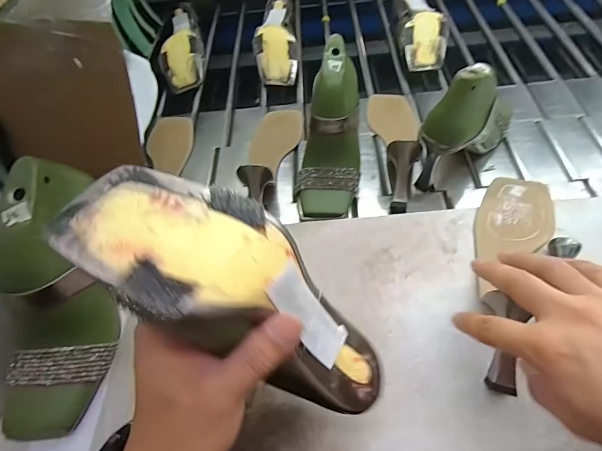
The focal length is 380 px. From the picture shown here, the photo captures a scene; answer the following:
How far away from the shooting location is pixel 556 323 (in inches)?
9.47

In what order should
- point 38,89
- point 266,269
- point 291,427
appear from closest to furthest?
point 266,269
point 291,427
point 38,89

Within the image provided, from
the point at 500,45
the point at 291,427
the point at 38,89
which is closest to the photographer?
the point at 291,427

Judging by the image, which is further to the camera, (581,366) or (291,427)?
(291,427)

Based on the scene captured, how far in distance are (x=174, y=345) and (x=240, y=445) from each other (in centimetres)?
17.1

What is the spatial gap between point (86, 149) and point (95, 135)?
1.8cm

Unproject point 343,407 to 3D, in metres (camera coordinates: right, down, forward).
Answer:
(0.028, 0.123, 0.256)

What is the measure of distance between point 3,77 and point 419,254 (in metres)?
0.444

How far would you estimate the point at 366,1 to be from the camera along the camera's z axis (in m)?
0.927

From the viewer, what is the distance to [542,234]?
1.369ft

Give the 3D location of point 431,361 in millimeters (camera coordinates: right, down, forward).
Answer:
(120, 125, 350)

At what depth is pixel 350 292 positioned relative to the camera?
0.394 m

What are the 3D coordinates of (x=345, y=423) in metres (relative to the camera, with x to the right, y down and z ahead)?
(0.039, 0.171, 0.329)

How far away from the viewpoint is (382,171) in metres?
0.564

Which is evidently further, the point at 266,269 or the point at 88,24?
the point at 88,24

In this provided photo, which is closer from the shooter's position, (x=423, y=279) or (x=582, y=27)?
(x=423, y=279)

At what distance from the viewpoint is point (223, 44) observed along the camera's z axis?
0.821 m

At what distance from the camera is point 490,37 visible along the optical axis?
0.747 metres

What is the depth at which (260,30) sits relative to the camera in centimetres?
69.5

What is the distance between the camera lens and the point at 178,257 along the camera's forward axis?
7.53 inches

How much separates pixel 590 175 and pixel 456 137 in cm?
23.0

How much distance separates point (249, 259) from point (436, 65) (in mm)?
623

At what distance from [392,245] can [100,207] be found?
0.309 metres
